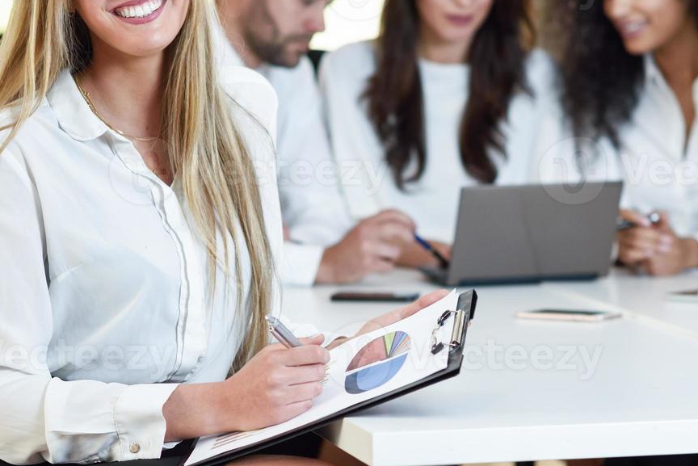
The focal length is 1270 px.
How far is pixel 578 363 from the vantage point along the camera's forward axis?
1.60 meters

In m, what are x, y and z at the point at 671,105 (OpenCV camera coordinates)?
(0.74, -0.29, 2.89)

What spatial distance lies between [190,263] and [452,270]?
2.88ft

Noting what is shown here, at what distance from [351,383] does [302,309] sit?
30.2 inches

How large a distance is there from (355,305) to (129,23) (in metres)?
0.77

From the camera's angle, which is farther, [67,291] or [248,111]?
[248,111]

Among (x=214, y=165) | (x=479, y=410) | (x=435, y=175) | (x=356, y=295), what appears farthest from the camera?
(x=435, y=175)

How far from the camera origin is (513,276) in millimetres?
2397

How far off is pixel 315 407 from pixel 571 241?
1.16 metres

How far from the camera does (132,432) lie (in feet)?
4.50

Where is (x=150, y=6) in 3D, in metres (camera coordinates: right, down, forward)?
(-0.24, -0.28, 1.56)

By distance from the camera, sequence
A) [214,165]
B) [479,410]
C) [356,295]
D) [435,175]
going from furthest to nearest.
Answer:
[435,175] → [356,295] → [214,165] → [479,410]

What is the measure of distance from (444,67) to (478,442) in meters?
1.76

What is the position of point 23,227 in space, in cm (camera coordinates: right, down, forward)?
(-35, -1, 141)

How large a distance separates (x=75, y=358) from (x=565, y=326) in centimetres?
77

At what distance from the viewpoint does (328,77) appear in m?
2.86

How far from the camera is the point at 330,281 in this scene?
244 centimetres

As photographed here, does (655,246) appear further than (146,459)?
Yes

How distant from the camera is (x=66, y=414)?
135cm

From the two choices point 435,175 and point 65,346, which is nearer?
point 65,346

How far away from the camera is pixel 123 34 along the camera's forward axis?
1538mm

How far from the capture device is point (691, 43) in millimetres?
2949

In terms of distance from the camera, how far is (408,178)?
2.81m
